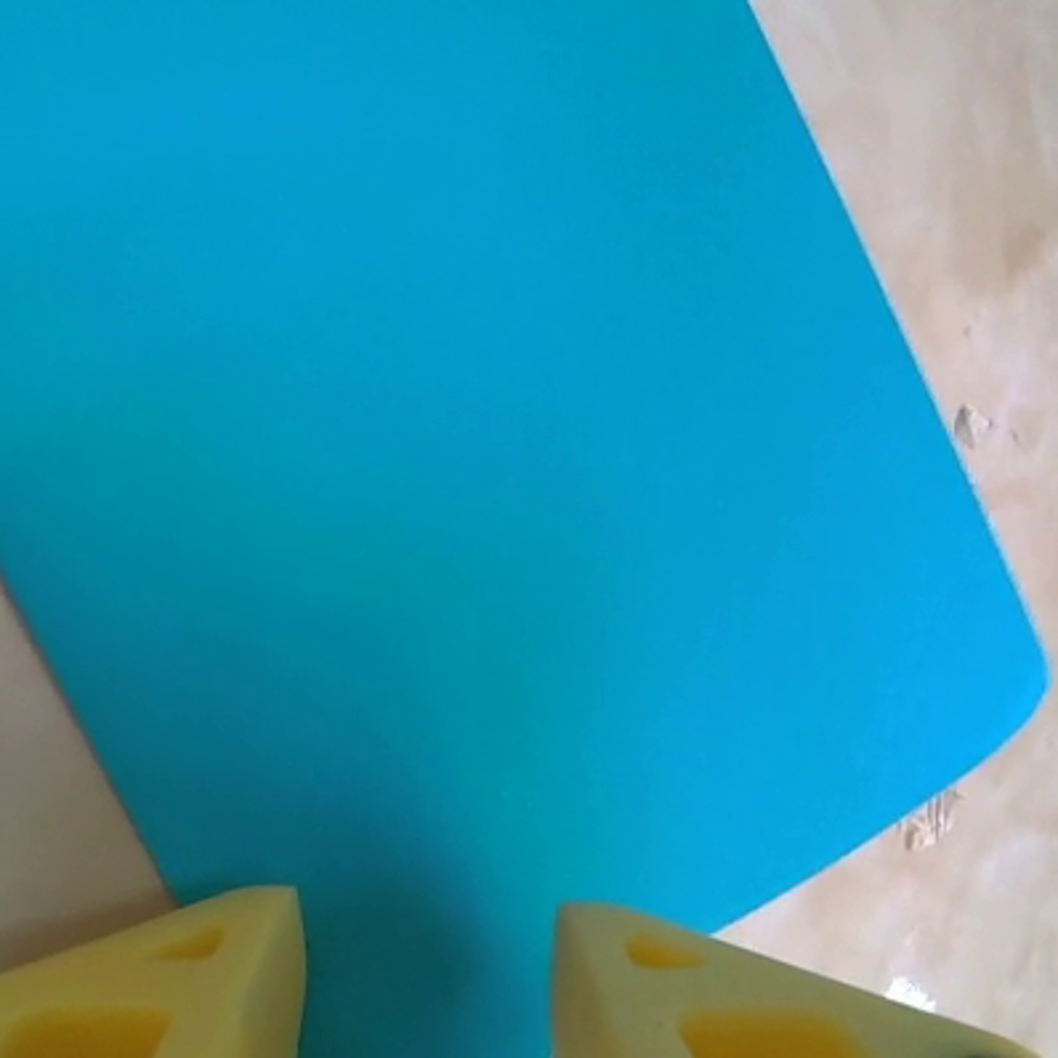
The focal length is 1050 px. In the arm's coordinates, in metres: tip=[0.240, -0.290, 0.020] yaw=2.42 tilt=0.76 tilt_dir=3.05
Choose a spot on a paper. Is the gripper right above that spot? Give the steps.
Paper: at (386, 453)
Where the gripper would land: (386, 927)
Error right in the picture ≈ 0.000 m
Error up in the picture ≈ 0.044 m
Picture right, in the arm's axes = (cos(yaw), sin(yaw)) = (cos(2.42), sin(2.42)) = (-0.751, 0.661)
Picture up, in the arm's axes = (-sin(yaw), cos(yaw)) = (-0.661, -0.751)
Move = error right × picture right + error up × picture up = 0.000 × (-0.751, 0.661) + 0.044 × (-0.661, -0.751) = (-0.029, -0.033) m
Target = tip + move = (0.240, -0.290) + (-0.029, -0.033) = (0.211, -0.323) m
Distance to move = √((-0.029)² + (-0.033)²) = 0.044 m
Lined up (within 0.02 m)? 0.044 ≥ 0.02, so no
